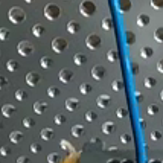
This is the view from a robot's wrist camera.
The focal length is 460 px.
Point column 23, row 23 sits 26.7 cm from the camera.
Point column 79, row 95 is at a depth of 28.3 cm.
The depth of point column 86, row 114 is 29.0 cm.
